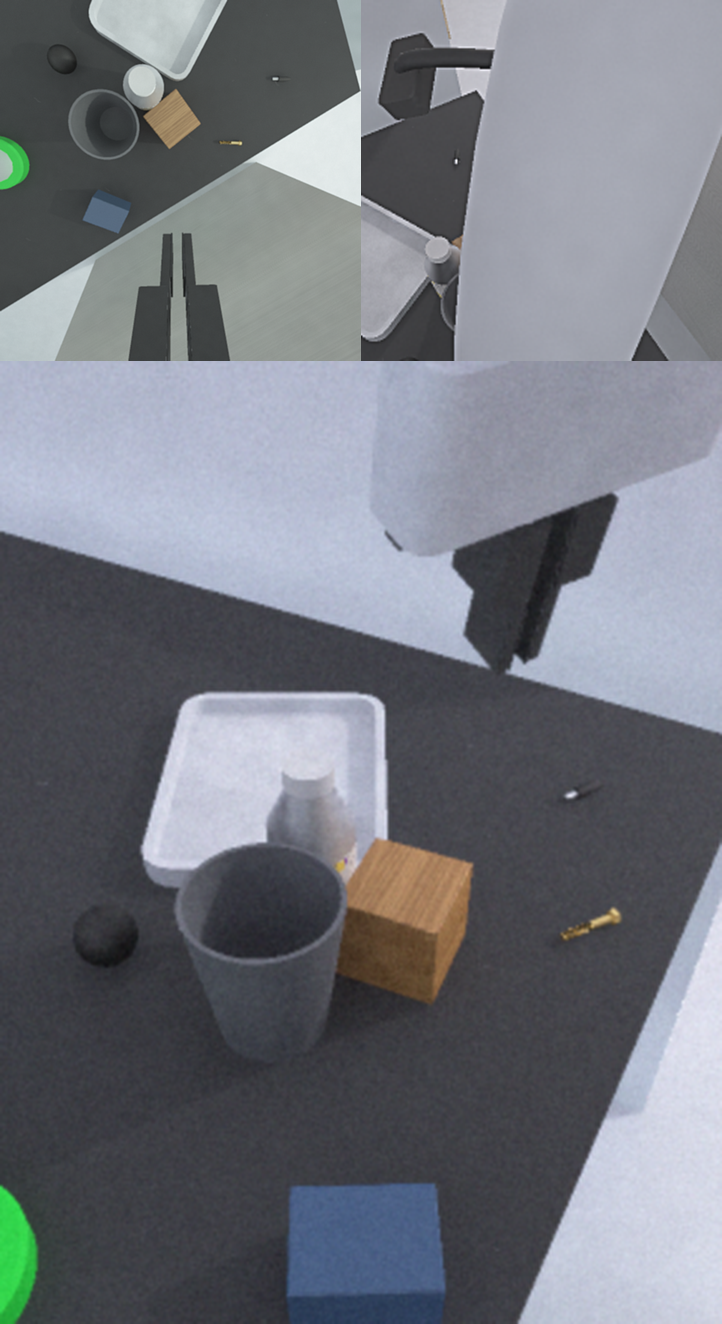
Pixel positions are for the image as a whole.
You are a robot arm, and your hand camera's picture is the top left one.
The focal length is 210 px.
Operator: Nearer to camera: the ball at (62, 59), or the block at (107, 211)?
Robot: The ball.
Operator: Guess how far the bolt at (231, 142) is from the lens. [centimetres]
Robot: 40.0cm.
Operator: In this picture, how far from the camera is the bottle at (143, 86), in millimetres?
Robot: 234mm.
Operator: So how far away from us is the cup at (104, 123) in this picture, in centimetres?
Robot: 36.5cm.
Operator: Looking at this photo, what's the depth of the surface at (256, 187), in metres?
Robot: 1.009m.
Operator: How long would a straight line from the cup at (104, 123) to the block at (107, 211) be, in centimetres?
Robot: 15.5cm.
